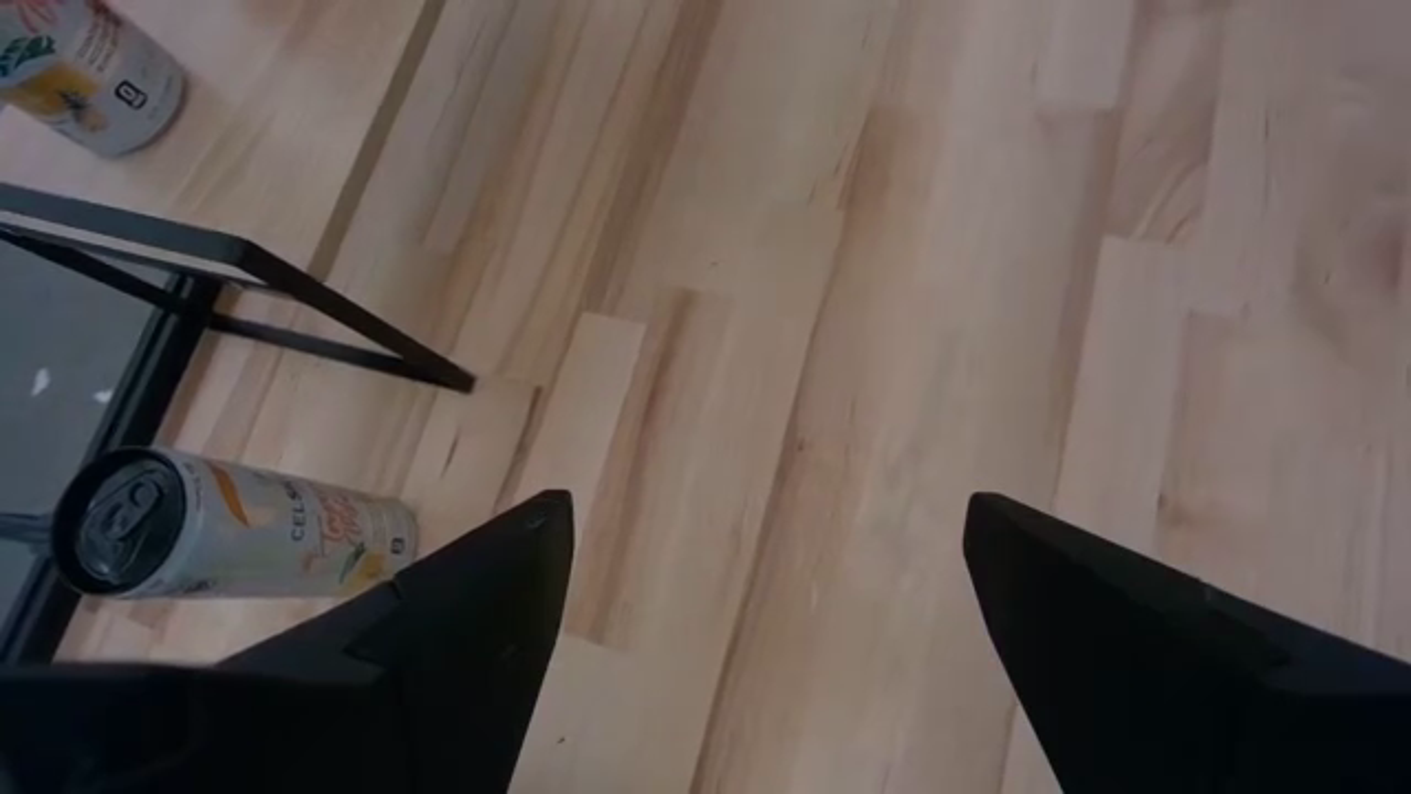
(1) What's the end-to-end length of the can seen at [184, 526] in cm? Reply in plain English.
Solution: It's about 15.8 cm long.
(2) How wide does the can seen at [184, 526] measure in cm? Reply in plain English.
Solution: Best guess: 5.4 cm.
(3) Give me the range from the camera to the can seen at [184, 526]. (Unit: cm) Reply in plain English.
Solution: Depth: 25.7 cm.
